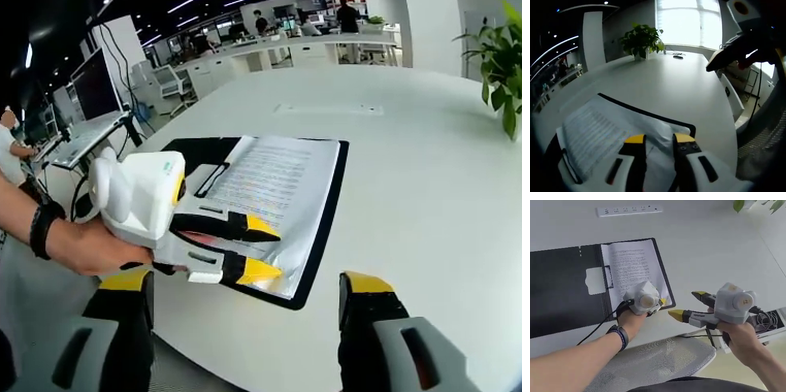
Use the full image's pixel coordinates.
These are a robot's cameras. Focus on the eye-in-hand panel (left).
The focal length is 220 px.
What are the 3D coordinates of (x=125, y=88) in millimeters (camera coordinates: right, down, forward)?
(-2583, -2053, 3213)

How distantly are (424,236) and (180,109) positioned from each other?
3.647 metres

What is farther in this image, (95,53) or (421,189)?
(95,53)

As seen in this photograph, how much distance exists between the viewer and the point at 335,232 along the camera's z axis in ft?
0.842

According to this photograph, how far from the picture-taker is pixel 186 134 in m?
0.606

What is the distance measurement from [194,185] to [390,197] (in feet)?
1.095

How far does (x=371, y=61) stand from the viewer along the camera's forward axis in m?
3.162

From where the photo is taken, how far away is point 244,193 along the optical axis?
332mm

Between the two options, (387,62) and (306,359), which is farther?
(387,62)

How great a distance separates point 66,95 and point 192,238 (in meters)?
5.756

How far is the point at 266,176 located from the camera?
35.1 cm

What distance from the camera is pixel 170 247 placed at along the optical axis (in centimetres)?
18.3

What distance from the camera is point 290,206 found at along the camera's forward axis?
29.6 cm

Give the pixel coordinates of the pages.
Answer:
(280, 182)

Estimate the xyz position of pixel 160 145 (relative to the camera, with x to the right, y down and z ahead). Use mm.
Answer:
(-303, -149, 596)

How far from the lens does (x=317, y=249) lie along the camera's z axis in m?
0.245

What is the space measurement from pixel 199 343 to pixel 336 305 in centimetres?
14.7
